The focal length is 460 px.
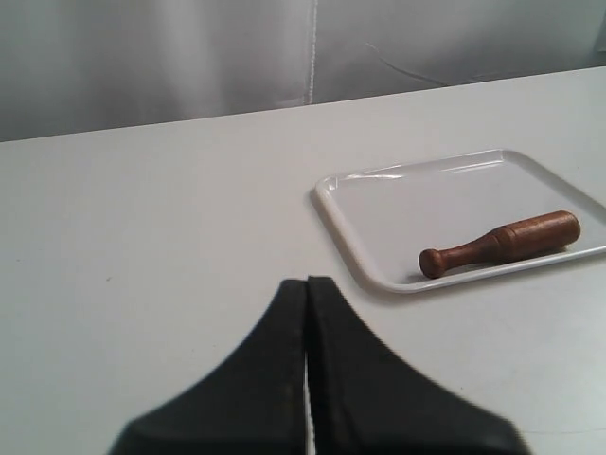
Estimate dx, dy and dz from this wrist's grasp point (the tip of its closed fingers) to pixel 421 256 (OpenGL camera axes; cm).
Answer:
(9.6, -0.9, -25.8)

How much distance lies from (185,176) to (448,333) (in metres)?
0.34

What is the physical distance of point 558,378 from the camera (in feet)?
1.02

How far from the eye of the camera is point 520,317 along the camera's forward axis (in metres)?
0.35

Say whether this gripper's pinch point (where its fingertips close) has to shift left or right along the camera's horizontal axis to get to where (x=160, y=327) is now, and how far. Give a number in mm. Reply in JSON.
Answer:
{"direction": "left", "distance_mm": 115}

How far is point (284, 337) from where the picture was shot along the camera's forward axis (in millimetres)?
86

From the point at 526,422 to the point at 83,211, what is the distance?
1.497 ft

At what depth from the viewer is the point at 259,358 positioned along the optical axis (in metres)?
0.08

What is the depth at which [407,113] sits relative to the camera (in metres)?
0.64

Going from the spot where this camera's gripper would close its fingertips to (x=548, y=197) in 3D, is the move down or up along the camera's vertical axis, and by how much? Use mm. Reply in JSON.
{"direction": "up", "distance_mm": 41}

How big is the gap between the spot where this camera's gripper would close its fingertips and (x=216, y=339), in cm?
25.7

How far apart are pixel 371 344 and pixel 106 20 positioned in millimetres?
647

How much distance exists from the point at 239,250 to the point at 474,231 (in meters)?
0.22

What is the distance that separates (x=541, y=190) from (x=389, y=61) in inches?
13.40

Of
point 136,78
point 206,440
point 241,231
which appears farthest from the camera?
point 136,78

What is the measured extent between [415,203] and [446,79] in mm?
400

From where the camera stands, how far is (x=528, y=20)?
758 millimetres

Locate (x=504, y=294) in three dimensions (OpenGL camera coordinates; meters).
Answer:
(0.159, -0.069, -0.369)

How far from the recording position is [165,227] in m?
0.48

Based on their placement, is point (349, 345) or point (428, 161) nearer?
point (349, 345)

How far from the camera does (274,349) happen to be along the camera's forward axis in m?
0.08

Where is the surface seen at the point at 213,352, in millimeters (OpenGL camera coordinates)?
(-66, -109, -350)

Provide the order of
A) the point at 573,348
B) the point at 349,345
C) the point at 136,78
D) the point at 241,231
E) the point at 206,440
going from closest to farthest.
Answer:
the point at 206,440, the point at 349,345, the point at 573,348, the point at 241,231, the point at 136,78

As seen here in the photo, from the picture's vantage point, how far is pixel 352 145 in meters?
0.57

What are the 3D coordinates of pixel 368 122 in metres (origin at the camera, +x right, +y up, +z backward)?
(0.090, 0.112, -0.622)

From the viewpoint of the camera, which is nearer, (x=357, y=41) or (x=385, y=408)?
(x=385, y=408)

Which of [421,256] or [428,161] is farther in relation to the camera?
[428,161]
